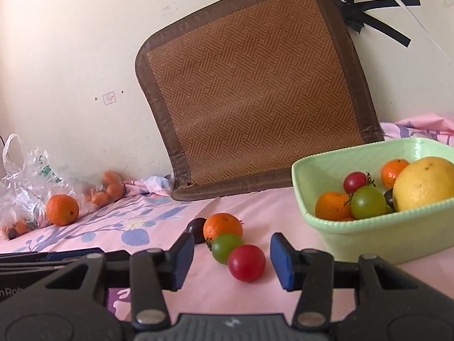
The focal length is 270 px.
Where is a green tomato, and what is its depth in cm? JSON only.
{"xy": [225, 242], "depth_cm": 22.8}
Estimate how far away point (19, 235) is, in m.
0.449
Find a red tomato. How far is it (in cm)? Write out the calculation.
Location: (246, 262)
Endpoints: (246, 244), (246, 282)
Span in the image = 282 − 244 = 38 px
Physical span ≈ 2.9 cm
Depth = focal length × physical span / span in the image = 270 × 2.9 / 38 = 20.6 cm
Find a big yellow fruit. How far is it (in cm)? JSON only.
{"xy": [432, 179], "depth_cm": 15.1}
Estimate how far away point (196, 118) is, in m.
0.489
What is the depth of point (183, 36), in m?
0.440
